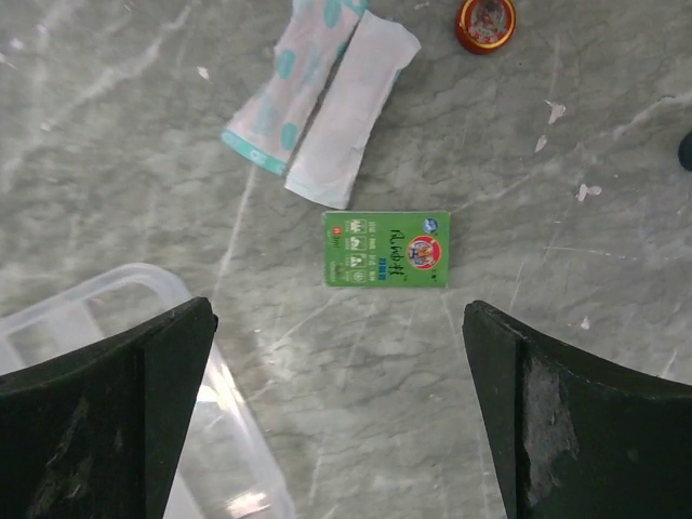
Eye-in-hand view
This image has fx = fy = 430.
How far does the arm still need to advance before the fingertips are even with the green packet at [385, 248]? 4.9 cm
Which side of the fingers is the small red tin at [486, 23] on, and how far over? 6.1 cm to the right
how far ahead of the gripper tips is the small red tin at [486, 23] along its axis 11.5 cm
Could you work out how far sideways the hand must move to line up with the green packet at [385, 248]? 1.8 cm to the right
